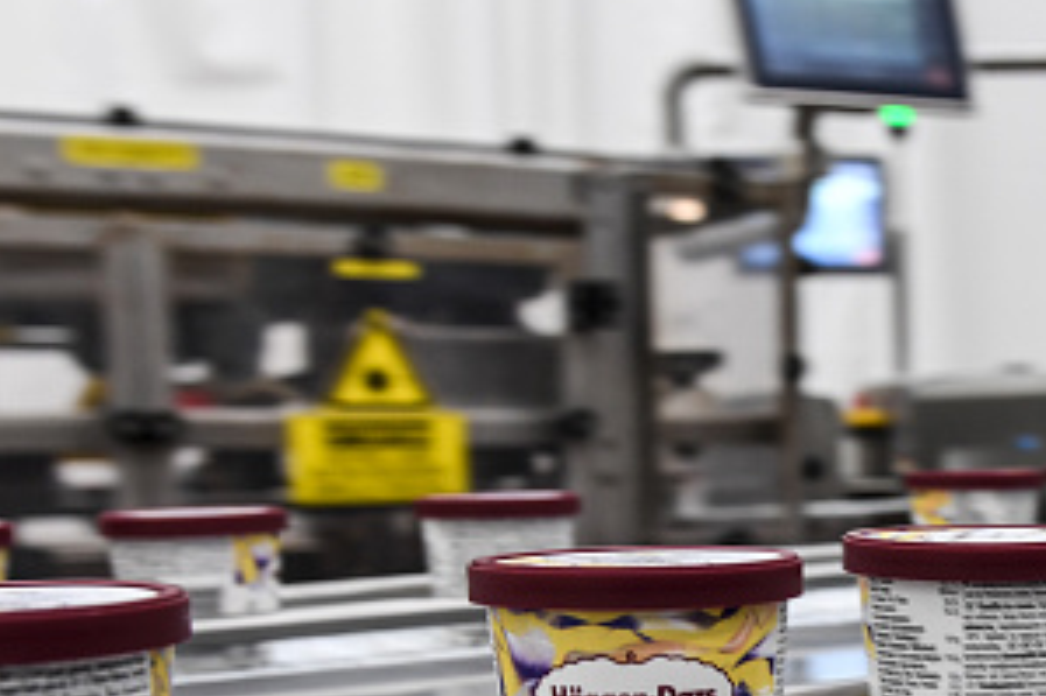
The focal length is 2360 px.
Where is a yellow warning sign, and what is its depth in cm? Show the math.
Location: (376, 456)
Edge pixels: (285, 459), (467, 452)
Size in the image = √((467 - 285)² + (459 - 452)²) = 182 px
Actual size ≈ 13.9 cm
Distance from the camera = focal length · actual size / size in the image = 2360 · 13.9 / 182 = 180.2 cm
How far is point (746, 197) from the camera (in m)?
2.064
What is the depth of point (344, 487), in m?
1.805
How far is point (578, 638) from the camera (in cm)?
61.5
